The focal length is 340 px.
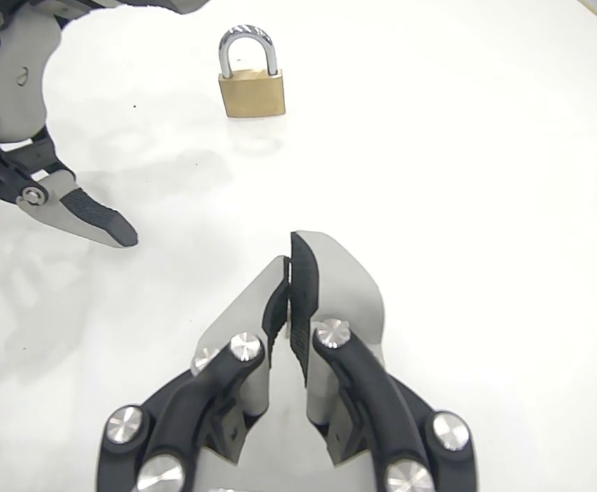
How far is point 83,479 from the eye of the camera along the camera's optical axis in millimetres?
140

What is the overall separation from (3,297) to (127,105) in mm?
174

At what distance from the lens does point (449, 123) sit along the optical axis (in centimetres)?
24.5

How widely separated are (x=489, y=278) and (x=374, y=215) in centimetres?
7.1

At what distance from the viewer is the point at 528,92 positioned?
26.1 cm

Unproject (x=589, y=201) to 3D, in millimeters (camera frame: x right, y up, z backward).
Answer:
(180, 28, -210)

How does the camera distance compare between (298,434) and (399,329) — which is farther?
(399,329)

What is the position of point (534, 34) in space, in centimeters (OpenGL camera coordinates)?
(21.2, 18.9, -30.0)

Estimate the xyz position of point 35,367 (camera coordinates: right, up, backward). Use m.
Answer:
(-0.141, -0.066, -0.166)

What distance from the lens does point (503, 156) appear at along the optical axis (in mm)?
229

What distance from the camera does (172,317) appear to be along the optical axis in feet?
0.58

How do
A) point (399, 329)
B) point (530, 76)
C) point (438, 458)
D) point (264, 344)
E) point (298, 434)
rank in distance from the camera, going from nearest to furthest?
1. point (438, 458)
2. point (264, 344)
3. point (298, 434)
4. point (399, 329)
5. point (530, 76)

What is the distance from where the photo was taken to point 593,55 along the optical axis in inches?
11.22

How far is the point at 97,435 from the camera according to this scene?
5.85 inches

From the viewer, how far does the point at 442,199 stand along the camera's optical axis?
0.697ft

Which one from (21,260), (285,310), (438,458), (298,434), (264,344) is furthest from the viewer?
(21,260)

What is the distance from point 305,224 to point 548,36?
11.50 inches

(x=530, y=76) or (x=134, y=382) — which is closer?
(x=134, y=382)

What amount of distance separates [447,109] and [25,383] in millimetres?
322

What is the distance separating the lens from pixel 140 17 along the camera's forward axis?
1.110ft

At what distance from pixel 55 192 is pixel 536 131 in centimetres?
30.2

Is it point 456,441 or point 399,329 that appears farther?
point 399,329

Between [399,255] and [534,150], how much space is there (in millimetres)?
128
